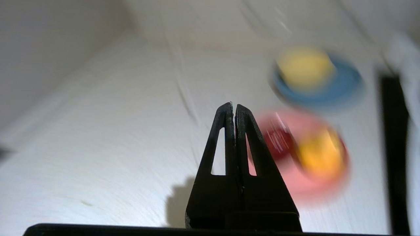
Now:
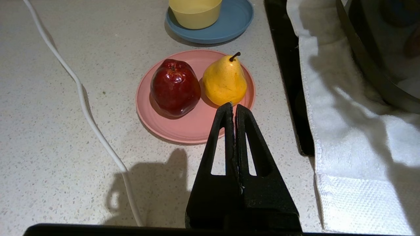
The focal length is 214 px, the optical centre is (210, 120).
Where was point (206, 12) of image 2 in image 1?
[314, 77]
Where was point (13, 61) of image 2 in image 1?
[153, 91]
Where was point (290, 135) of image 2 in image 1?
[385, 225]
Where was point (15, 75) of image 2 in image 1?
[153, 102]
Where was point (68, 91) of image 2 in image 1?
[185, 124]
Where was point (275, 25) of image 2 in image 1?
[386, 98]
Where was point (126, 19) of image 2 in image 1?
[238, 69]
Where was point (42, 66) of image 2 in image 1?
[170, 99]
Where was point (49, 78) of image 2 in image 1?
[173, 109]
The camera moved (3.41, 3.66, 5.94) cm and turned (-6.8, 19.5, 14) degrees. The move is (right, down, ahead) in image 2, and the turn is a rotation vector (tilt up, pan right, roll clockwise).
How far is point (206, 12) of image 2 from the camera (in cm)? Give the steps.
Match in image 1: (314, 77)
Lens distortion: small
Corrected for the turn = (314, 77) rotated by (6.8, -19.5, -14) degrees = (221, 41)
Disparity in y = 41 − 12 = 29 px
Pixels from centre = 41 − 120 = -79 px
Depth = (focal length × move down − pixels from centre × move ahead) ÷ disparity = (214 × 3.66 − (-79) × 5.94) ÷ 29 = (783.24 − (-469.26)) ÷ 29 = 1252.5 ÷ 29 = 43.2 cm
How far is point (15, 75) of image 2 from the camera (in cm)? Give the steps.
Match in image 1: (153, 102)
Lens distortion: small
Corrected for the turn = (153, 102) rotated by (6.8, -19.5, -14) degrees = (56, 98)
Disparity in x = 56 − 15 = 41 px
Pixels from centre = 56 − 210 = -154 px
Depth = (focal length × move right − pixels from centre × move ahead) ÷ disparity = (214 × 3.41 − (-154) × 5.94) ÷ 41 = (729.74 − (-914.76)) ÷ 41 = 1644.5 ÷ 41 = 40.1 cm
